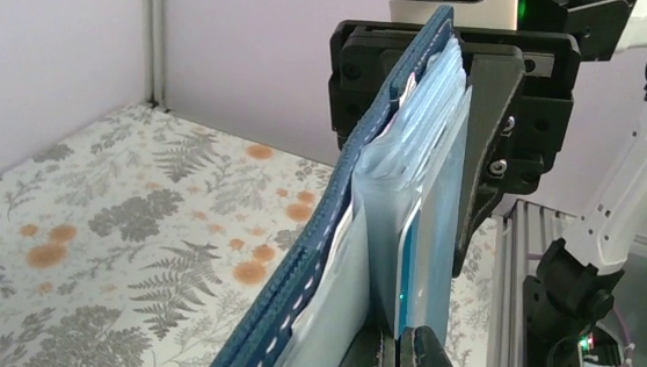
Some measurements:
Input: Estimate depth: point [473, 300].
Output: ~0.678 m
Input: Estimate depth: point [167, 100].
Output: ~1.036 m
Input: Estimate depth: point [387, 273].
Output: ~0.089 m
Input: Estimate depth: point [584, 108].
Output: ~0.772 m
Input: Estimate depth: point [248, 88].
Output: ~0.961 m
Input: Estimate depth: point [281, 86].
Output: ~0.936 m
